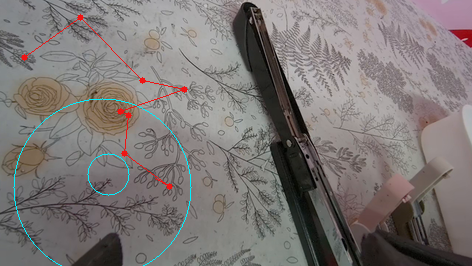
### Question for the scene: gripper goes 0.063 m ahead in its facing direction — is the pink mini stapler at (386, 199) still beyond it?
Yep

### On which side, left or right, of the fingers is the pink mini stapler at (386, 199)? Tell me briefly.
Going by the photo, right.

